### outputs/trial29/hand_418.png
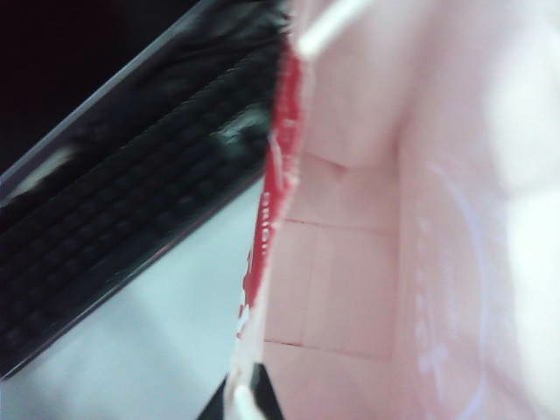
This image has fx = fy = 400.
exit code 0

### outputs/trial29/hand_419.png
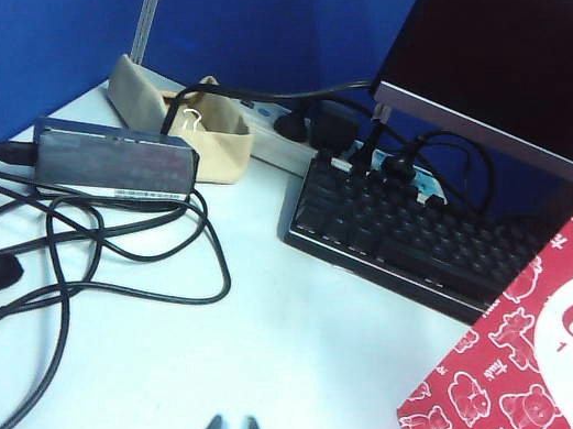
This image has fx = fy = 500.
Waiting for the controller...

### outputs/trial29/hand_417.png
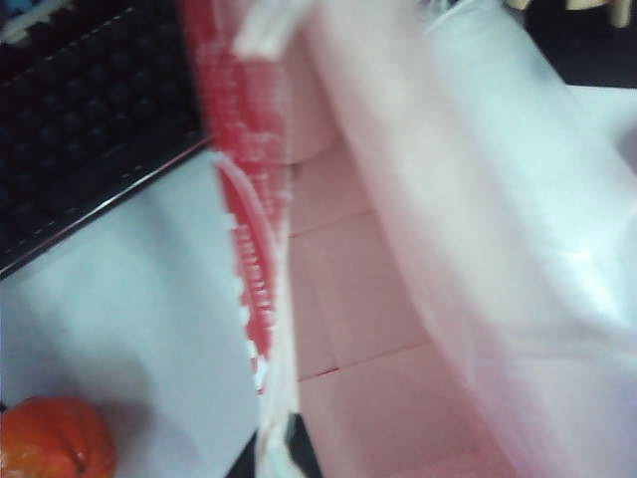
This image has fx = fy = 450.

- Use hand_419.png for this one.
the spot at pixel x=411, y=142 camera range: 0.546 meters.
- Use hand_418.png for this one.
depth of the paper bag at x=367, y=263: 0.322 meters.
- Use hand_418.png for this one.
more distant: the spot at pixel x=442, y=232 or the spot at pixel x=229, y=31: The spot at pixel x=229, y=31.
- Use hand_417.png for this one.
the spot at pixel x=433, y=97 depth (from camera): 0.355 meters.
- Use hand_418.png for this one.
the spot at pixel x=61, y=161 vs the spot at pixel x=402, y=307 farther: The spot at pixel x=61, y=161.
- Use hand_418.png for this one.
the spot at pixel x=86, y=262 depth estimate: 0.378 meters.
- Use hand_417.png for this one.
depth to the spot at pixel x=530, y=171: 0.349 meters.
